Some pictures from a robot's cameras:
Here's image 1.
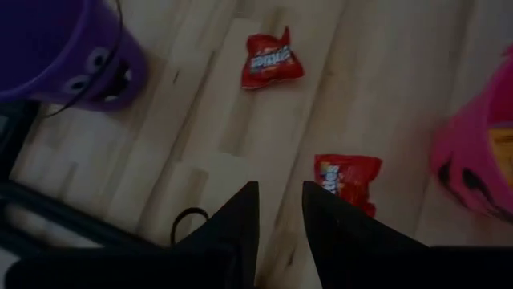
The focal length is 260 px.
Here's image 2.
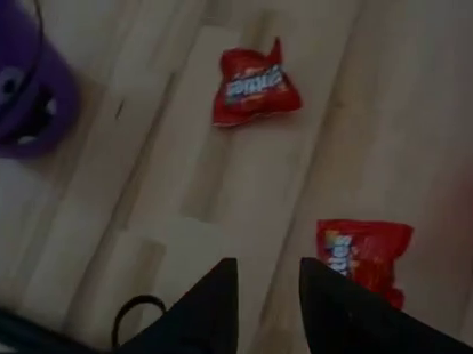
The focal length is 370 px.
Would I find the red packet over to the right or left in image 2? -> Right
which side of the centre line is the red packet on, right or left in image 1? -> Right
